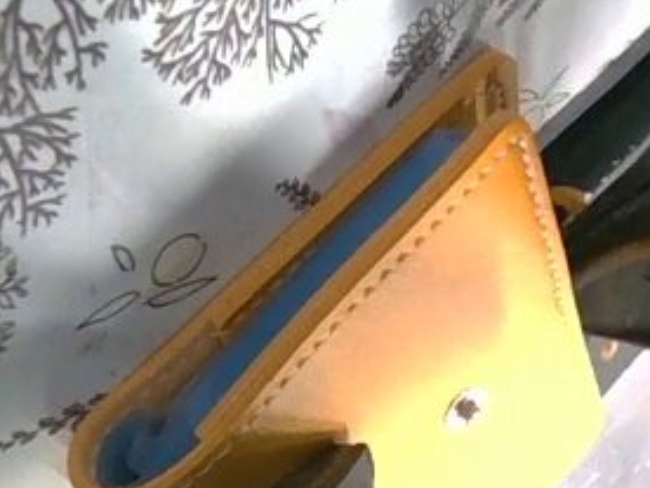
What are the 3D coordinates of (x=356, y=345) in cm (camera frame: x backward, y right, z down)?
(-13.5, 0.5, 1.3)

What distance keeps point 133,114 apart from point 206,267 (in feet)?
0.090

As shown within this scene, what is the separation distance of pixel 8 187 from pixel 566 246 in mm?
100

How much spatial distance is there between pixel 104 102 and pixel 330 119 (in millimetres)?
34

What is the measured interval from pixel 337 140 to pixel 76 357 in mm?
41

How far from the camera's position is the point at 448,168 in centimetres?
13.4

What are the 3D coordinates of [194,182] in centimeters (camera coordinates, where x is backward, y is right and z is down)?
(-11.7, -1.3, -0.6)

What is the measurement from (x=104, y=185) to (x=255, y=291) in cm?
3.1

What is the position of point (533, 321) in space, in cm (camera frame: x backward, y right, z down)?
(-16.6, 3.5, 1.3)

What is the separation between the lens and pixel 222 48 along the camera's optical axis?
0.359 ft

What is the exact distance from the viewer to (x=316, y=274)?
0.437 ft

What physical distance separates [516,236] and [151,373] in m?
0.056

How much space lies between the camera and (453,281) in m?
0.144

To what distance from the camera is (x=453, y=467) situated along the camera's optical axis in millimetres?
175

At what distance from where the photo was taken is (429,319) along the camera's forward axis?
0.477 ft

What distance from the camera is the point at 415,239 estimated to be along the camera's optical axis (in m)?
0.133

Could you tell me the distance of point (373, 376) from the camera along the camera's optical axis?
143 millimetres

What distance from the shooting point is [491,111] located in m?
0.145
